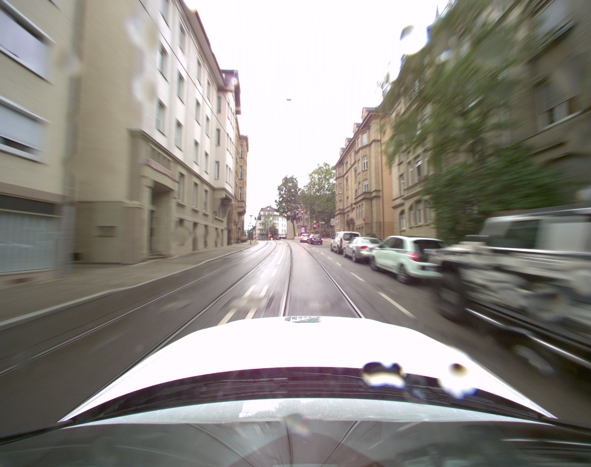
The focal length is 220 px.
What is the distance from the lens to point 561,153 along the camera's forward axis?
29.2ft

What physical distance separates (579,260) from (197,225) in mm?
19073

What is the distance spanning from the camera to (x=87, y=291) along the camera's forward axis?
573 centimetres

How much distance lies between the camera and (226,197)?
24.9 meters

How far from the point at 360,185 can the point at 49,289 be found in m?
31.3

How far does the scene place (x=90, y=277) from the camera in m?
7.51

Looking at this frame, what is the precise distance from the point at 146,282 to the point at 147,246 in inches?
203

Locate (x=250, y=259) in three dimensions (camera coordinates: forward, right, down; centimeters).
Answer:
(1336, -295, 161)

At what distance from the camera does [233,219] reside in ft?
98.3

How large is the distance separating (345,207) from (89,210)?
37.3m

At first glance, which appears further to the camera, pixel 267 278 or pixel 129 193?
pixel 129 193

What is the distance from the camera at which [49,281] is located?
6.76 metres

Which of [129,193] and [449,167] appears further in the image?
[129,193]

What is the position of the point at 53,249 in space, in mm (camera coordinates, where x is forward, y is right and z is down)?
(7312, -8131, 564)

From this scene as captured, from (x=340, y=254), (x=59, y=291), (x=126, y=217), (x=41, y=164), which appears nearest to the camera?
(x=59, y=291)

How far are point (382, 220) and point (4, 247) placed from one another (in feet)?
95.6

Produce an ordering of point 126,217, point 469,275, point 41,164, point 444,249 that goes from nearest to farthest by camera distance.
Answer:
point 469,275 < point 444,249 < point 41,164 < point 126,217

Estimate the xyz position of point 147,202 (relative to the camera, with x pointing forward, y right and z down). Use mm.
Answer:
(11346, -7783, -1512)

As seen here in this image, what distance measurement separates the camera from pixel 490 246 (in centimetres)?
327

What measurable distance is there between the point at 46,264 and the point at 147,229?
4.44m

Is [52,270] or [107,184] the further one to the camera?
[107,184]

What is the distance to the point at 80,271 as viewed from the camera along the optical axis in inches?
354

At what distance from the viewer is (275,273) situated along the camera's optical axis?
27.8 feet
